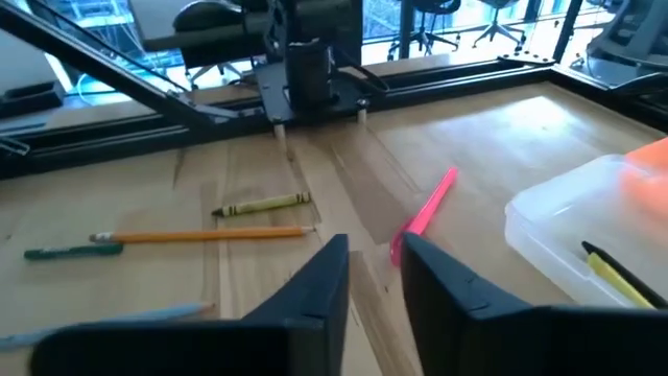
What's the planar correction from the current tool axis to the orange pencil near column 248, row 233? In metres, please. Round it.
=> 0.08 m left, 0.08 m down
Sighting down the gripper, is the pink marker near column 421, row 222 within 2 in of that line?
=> no
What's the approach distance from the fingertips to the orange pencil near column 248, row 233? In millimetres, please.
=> 153 mm
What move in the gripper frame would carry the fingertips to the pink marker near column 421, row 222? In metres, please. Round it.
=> 0.06 m right, 0.07 m down, 0.15 m forward
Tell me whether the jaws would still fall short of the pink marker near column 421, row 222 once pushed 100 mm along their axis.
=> yes
